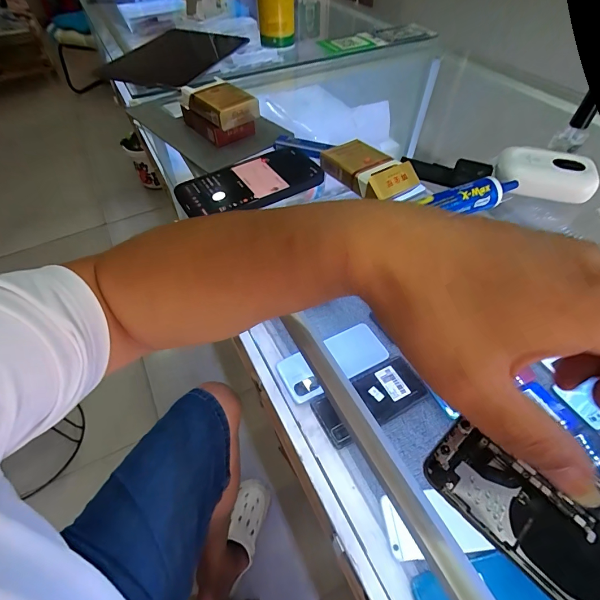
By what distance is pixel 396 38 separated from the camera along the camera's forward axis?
678 millimetres

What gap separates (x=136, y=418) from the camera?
116.3cm

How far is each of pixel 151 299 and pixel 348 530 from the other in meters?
0.363

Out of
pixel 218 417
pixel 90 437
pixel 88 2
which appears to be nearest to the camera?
pixel 218 417

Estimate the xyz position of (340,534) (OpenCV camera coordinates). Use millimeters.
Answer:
(48, 279, 424)

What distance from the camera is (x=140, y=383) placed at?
3.865ft

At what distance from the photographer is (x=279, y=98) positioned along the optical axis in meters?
0.834

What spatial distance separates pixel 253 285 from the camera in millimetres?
203

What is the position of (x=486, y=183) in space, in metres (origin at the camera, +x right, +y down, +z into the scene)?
(0.177, -0.110, 0.337)

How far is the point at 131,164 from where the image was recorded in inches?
70.45

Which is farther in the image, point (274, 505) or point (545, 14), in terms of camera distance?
point (545, 14)

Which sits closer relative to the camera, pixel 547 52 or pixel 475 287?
pixel 475 287

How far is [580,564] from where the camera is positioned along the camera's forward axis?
0.179 meters

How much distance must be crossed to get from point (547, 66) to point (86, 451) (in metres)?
2.313

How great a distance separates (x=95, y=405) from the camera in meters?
1.111

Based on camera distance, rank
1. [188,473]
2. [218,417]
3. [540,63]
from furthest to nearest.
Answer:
[540,63], [218,417], [188,473]

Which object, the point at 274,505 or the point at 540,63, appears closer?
the point at 274,505

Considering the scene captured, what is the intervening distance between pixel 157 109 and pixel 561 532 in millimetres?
609

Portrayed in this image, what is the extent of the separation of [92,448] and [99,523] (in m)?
0.724

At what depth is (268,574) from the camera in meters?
0.924

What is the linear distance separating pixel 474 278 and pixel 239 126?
0.369 metres

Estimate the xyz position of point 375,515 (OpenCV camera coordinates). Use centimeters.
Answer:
(9.1, 25.8, 42.5)

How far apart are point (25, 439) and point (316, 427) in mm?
343
